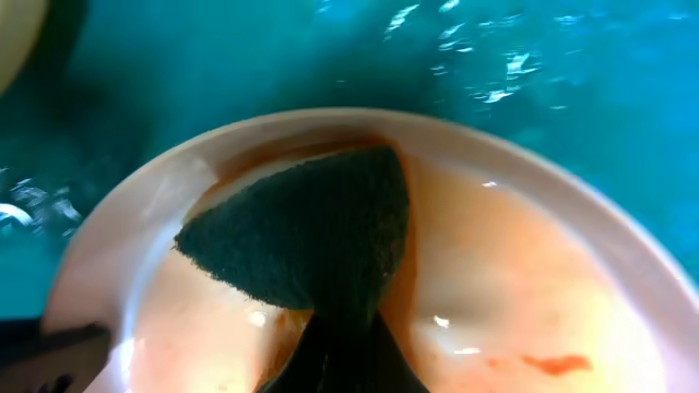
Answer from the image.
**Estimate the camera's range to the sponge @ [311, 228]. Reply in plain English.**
The estimated depth of the sponge @ [311, 228] from the camera is 0.084 m.

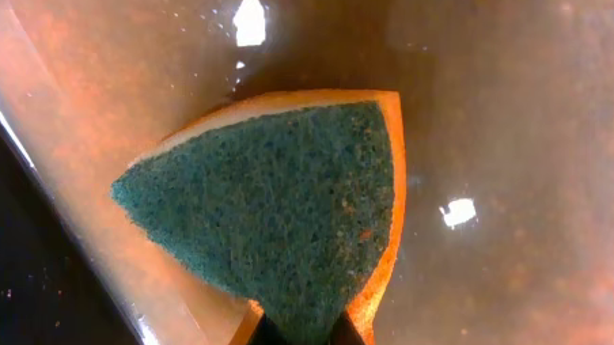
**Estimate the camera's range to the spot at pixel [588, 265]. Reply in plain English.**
The estimated depth of the spot at pixel [588, 265] from the camera is 0.122 m.

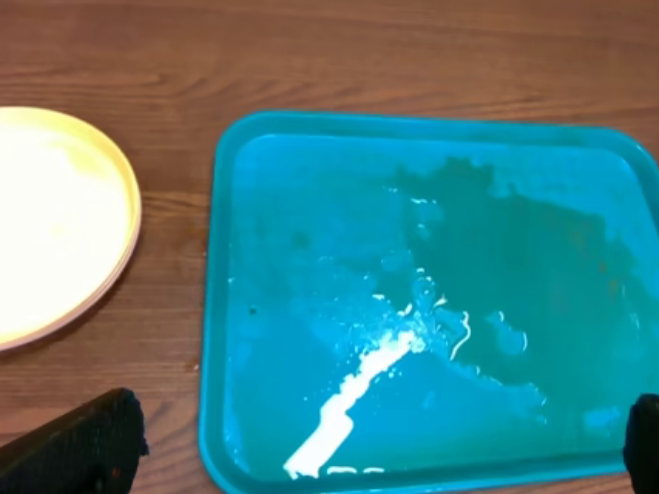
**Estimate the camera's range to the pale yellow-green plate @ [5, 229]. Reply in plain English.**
The estimated depth of the pale yellow-green plate @ [5, 229] from the camera is 0.381 m.

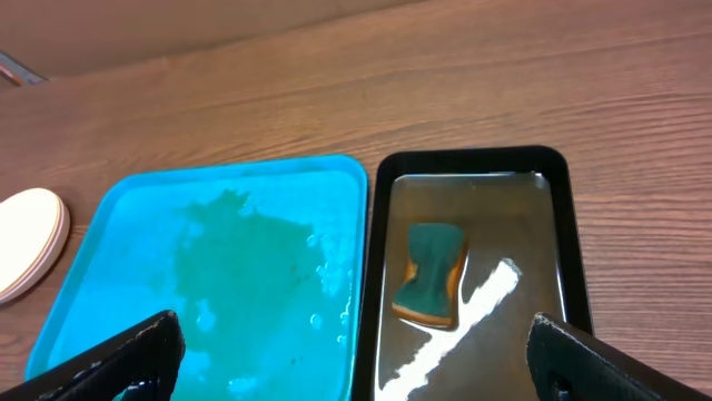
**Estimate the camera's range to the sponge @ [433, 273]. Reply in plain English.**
The estimated depth of the sponge @ [433, 273] from the camera is 0.338 m.

